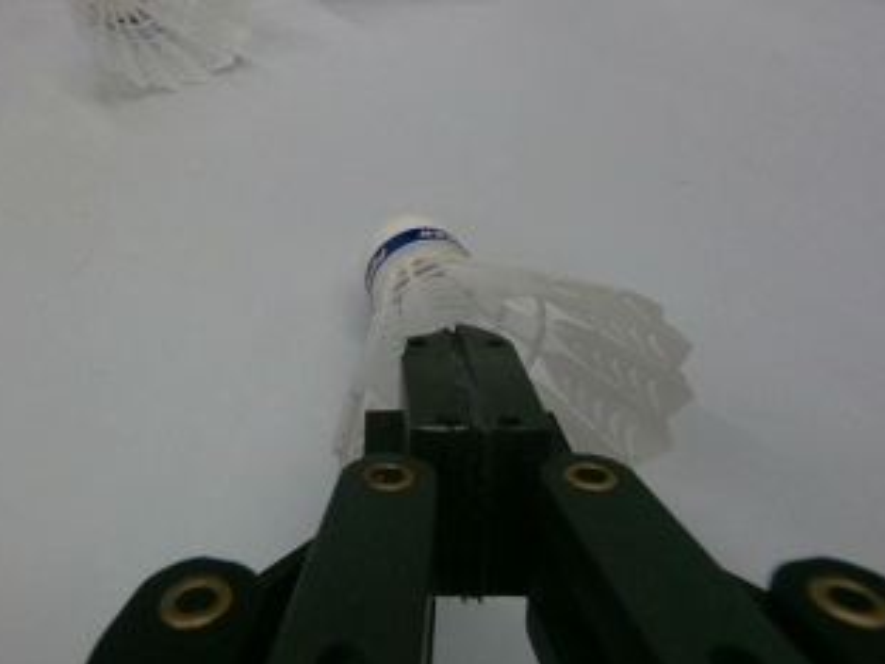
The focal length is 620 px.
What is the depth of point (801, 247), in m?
0.185
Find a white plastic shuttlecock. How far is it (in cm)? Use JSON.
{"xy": [162, 40], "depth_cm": 24.8}
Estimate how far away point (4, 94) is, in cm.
21.8
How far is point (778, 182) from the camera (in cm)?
20.6
